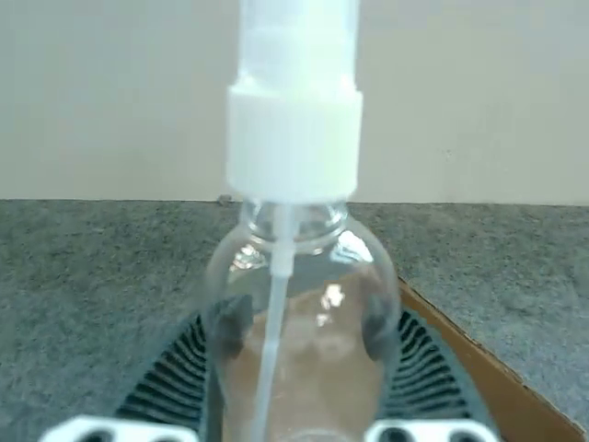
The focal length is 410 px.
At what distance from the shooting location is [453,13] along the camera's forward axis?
0.962 feet

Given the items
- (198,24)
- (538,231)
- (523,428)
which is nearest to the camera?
(523,428)

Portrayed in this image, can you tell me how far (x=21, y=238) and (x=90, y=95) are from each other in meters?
0.121

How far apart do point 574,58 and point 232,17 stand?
26.1cm

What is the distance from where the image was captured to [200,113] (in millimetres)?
321

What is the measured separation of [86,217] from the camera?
34.1cm

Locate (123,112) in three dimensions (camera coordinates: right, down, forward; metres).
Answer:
(-0.137, -0.082, 0.316)

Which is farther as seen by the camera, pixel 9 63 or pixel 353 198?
pixel 353 198

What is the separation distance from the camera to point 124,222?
1.113 feet

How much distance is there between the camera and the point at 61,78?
296 millimetres

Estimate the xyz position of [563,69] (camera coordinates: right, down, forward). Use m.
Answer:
(0.203, -0.119, 0.325)

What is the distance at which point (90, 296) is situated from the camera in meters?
0.281

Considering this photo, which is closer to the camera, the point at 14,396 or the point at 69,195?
the point at 14,396

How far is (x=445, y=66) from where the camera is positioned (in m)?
0.316

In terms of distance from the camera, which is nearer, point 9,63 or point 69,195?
point 9,63

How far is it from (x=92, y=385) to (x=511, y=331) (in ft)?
0.867

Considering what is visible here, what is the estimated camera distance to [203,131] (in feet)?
1.085

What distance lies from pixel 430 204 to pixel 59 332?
315 millimetres

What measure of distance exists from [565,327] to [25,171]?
42.7cm

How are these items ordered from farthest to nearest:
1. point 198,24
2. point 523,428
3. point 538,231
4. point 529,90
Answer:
point 538,231, point 529,90, point 198,24, point 523,428

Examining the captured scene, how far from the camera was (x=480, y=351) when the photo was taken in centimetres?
22.3

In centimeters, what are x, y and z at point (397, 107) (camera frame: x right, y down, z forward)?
(7.4, -9.1, 33.3)

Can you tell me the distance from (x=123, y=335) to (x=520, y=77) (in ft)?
1.125
